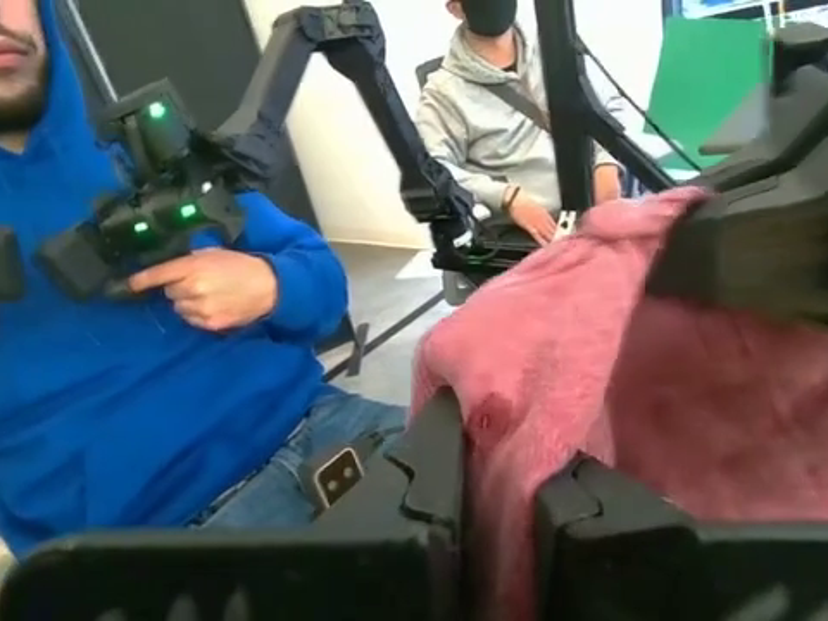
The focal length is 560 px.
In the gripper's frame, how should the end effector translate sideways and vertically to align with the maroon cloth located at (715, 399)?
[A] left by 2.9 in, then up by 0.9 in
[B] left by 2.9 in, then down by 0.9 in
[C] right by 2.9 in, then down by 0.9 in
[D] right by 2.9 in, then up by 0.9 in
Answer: C
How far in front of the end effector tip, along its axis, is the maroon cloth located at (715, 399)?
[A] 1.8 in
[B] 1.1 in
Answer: A
